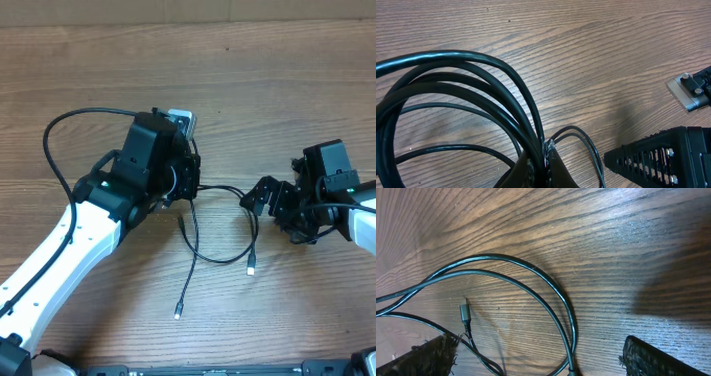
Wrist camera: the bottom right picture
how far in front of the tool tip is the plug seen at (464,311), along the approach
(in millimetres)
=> 117
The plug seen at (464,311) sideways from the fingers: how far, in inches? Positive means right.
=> -4.1
